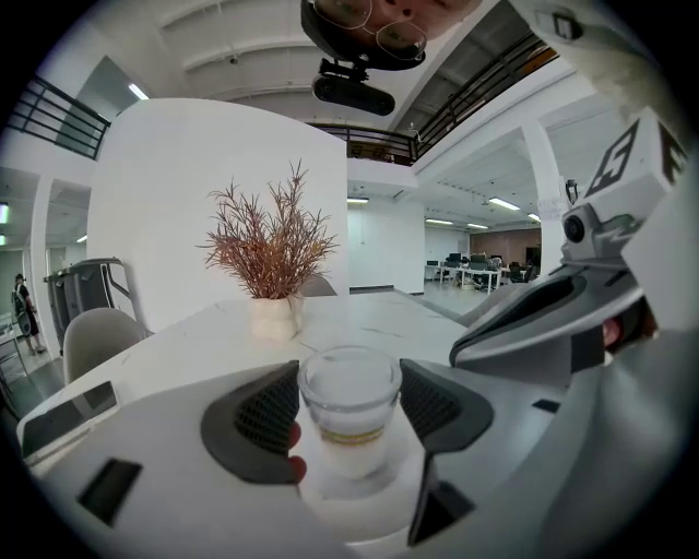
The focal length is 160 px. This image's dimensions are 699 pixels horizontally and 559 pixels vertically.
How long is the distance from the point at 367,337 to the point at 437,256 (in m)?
4.971

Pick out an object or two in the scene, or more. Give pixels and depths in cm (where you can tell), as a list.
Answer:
- cup (350, 409): 6.1 cm
- white pot (276, 319): 26.0 cm
- dish (356, 512)

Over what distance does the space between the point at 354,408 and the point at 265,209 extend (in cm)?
143.1

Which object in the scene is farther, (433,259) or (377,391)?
(433,259)

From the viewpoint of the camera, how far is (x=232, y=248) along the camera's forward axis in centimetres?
24.2

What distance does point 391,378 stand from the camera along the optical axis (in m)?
0.076

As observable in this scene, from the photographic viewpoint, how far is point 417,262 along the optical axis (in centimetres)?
415.9

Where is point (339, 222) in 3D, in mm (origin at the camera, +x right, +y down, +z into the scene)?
(-96, -485, 1362)

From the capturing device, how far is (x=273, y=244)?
251 millimetres

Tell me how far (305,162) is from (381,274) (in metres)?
3.236

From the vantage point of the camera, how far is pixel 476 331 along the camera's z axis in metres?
0.080

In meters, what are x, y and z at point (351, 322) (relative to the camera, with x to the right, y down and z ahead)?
(0.002, 0.101, 0.370)

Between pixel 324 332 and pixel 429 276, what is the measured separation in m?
4.784

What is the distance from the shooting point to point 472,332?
0.082 metres

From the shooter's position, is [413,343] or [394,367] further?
[413,343]

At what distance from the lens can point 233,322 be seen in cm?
35.0

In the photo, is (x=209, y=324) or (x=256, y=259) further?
(x=209, y=324)

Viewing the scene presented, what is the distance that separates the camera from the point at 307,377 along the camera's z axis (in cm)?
7.7
